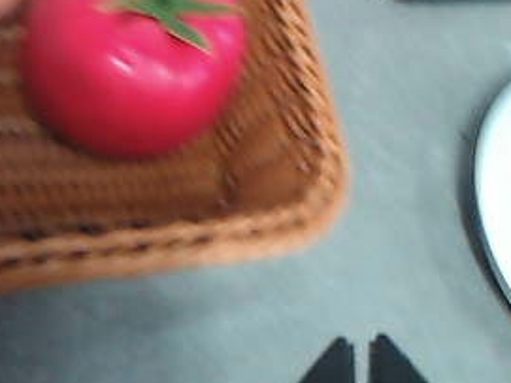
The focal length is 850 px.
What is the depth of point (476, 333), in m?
0.38
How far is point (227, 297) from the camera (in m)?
0.35
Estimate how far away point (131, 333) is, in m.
0.33
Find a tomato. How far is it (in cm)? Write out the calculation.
Pixel: (132, 46)
Opposite edges: (25, 32), (238, 71)
Apparent span = √((238 − 25)² + (71 − 32)²) = 217 px
Physical span ≈ 7.6 cm
Distance from the camera = focal length × physical span ÷ apparent span = 850 × 7.6 ÷ 217 = 29.8 cm
